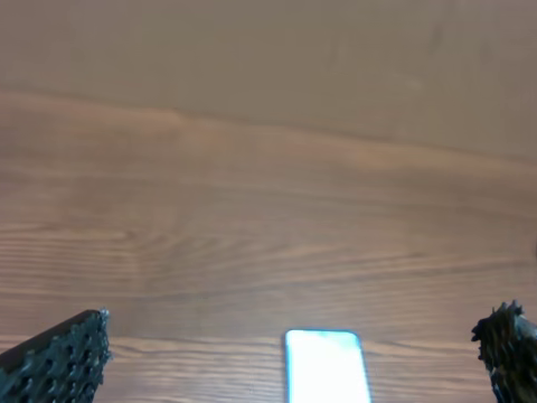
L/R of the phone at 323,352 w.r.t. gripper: Right.
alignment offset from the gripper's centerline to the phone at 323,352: Right by 4 centimeters, down by 22 centimeters.
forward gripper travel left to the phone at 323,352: 19 centimeters.
